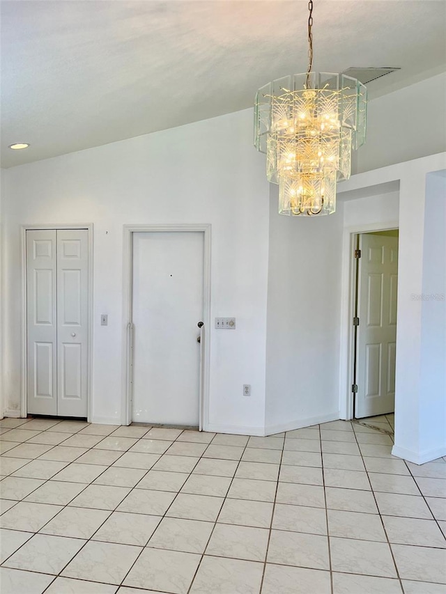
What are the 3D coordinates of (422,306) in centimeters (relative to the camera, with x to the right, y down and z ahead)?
(157, 8, 330)

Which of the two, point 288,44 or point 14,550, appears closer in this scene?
point 14,550

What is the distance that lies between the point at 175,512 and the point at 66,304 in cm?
254

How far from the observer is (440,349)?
136 inches

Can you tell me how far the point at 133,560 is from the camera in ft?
6.92

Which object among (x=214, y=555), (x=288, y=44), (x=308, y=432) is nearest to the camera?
(x=214, y=555)

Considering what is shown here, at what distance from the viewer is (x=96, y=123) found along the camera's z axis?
3.51 meters

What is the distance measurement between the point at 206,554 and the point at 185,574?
18 centimetres

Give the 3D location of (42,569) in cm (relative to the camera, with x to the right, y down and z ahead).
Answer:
(-88, 133, 205)

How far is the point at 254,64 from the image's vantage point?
2.89m

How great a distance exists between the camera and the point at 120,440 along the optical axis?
12.4 feet

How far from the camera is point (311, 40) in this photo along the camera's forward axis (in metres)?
2.45

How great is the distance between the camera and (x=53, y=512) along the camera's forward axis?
101 inches

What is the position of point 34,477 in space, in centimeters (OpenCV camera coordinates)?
(-137, 131, 303)

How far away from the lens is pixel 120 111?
3.33 m

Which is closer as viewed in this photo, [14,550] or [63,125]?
[14,550]

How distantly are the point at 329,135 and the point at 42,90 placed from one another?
1889mm

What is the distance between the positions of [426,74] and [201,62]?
194 centimetres

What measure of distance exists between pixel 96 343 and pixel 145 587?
2.63 meters

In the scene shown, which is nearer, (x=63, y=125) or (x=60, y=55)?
(x=60, y=55)

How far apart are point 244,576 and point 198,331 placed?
2.37 meters

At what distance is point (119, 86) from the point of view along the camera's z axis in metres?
2.88

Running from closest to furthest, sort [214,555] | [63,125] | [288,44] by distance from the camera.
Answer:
[214,555] → [288,44] → [63,125]
